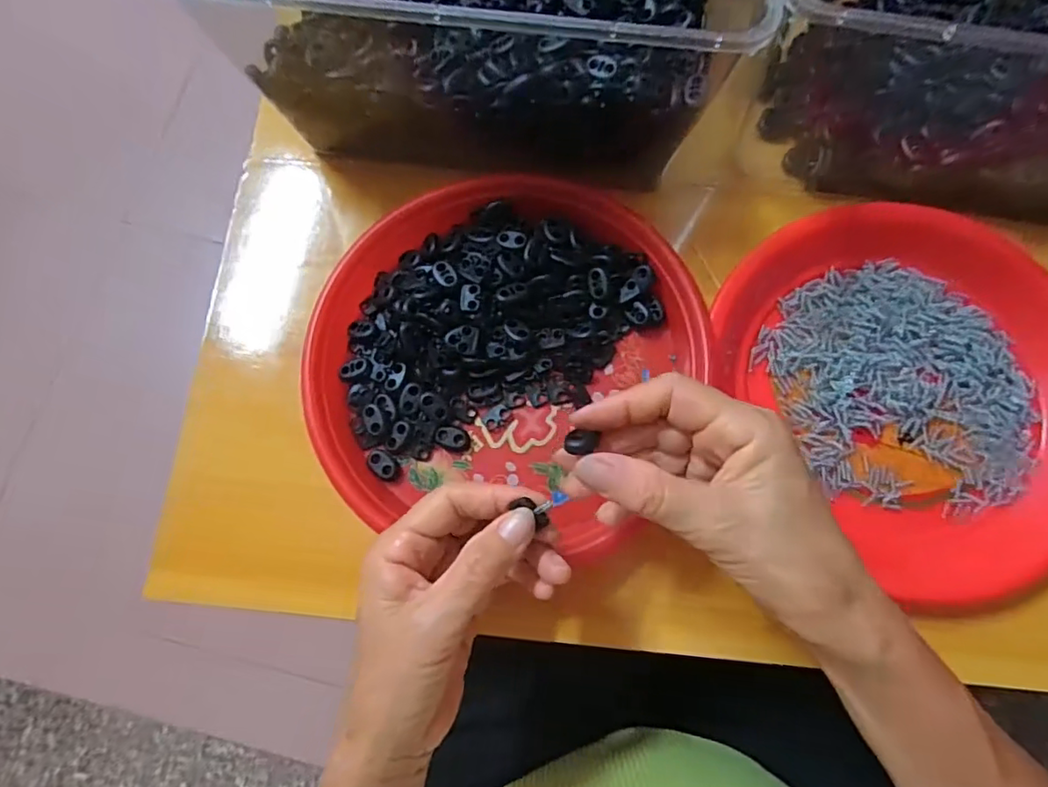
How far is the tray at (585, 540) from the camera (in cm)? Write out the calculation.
Endpoints: (299, 364), (710, 364)
True size ≈ 25.5 cm
Apparent size = 710 - 299 = 411 px
Focal length ≈ 560 px
Depth = focal length * true size / apparent size = 560 * 25.5 / 411 = 34.7 cm
